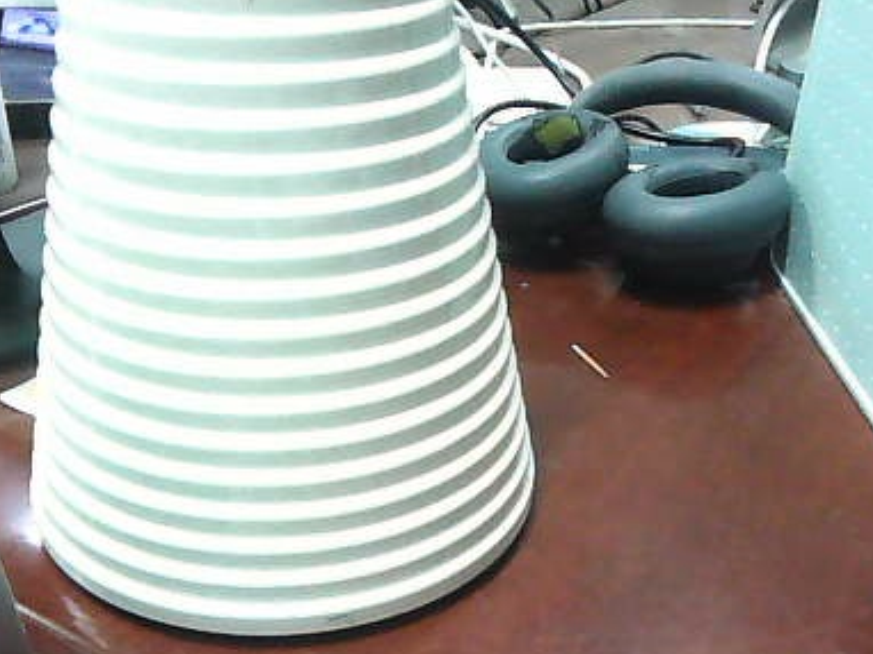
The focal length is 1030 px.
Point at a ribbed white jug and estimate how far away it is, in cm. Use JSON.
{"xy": [284, 449], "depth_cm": 27.5}
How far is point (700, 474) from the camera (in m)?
0.365
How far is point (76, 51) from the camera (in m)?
0.259
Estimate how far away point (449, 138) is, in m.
0.274
